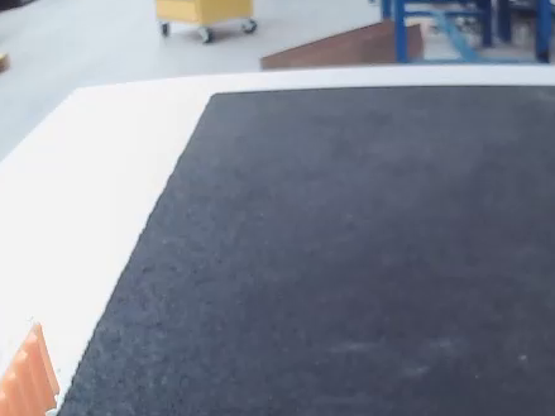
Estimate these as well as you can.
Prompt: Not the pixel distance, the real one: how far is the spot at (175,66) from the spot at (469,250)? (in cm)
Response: 415.8

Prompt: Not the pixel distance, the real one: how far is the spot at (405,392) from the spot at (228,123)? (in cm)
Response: 52.7

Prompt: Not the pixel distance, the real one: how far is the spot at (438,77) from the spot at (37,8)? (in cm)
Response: 837.4

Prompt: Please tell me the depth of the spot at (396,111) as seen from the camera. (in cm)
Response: 84.8

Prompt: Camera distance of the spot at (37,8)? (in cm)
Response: 824.3

